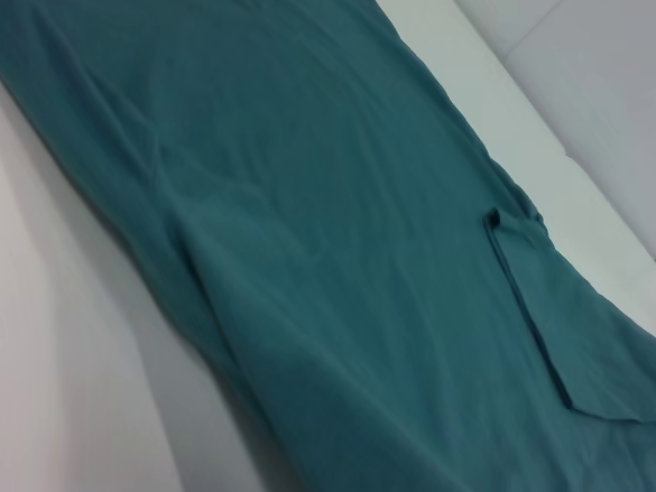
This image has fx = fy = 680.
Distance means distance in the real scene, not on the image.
The spot at x=147, y=271 and the spot at x=260, y=80 are 22cm apart.
In the comparison between the spot at x=208, y=278 and the spot at x=556, y=342, the closer to the camera is the spot at x=208, y=278.
In this photo, of the spot at x=427, y=54 and the spot at x=248, y=213, the one closer to the camera is the spot at x=248, y=213.
Along the camera's viewing axis, the spot at x=445, y=358 is 39cm out.
In terms of distance to the camera, between the spot at x=260, y=80 and the spot at x=147, y=271 the larger belongs to the spot at x=260, y=80.
The straight-line distance between the spot at x=445, y=358 and the spot at x=556, y=342 is 15cm.
As the crow flies, the spot at x=248, y=213 to the spot at x=427, y=54 is 52cm.
